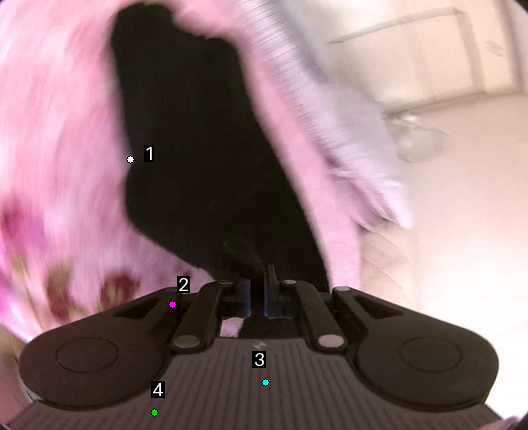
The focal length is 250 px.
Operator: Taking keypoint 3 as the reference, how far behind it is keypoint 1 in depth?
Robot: 12.1 cm.
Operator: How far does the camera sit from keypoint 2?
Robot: 8.1 cm.
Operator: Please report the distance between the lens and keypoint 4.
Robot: 3.4 cm.
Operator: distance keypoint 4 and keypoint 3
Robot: 2.6 cm.
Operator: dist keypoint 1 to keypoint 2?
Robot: 13.2 cm.
